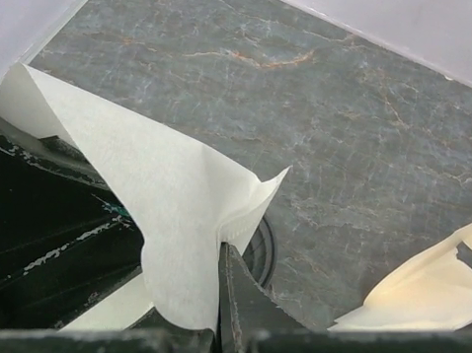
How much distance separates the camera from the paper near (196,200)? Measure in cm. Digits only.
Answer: 12.4
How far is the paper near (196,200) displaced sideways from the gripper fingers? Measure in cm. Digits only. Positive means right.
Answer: -0.6
